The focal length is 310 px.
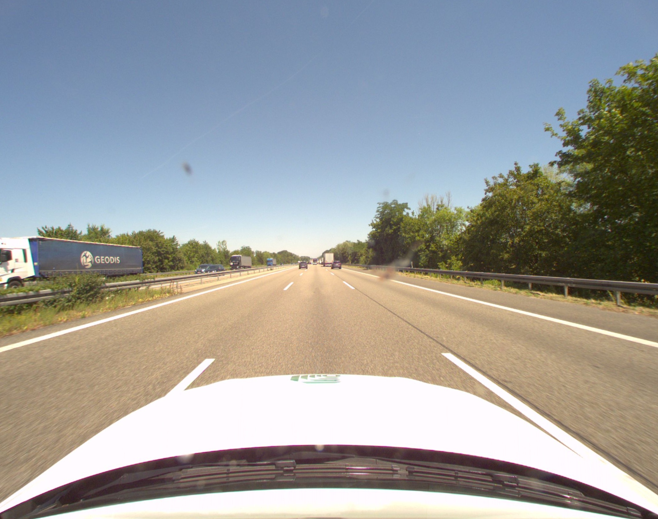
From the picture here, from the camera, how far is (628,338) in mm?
6032

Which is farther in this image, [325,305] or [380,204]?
[380,204]

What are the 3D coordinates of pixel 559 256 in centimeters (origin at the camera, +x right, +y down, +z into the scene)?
(1290, -16, 1814)

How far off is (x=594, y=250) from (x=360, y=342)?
15772 millimetres

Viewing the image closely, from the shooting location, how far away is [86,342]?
567 cm

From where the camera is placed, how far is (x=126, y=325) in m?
7.27

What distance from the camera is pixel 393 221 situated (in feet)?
162

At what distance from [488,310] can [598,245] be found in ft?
34.0

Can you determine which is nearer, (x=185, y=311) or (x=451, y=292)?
(x=185, y=311)

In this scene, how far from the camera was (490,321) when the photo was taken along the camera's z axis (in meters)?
7.60

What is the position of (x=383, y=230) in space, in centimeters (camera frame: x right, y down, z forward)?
(871, -470, 5124)

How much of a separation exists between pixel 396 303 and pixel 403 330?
4190mm

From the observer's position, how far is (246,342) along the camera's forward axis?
19.2 ft

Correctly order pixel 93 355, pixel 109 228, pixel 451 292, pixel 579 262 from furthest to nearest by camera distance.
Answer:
pixel 109 228
pixel 579 262
pixel 451 292
pixel 93 355

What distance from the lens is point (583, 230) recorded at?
1712 cm

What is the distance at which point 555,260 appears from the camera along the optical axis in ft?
61.1

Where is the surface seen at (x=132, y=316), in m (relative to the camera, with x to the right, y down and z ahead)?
(-5.71, 1.63, 8.58)

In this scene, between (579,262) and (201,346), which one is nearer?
(201,346)

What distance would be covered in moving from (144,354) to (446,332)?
566 cm

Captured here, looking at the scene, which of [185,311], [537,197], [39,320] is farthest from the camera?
[537,197]

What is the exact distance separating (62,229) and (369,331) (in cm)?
4468

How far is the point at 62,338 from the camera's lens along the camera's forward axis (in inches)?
232

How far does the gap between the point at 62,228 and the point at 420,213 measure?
46.1 meters
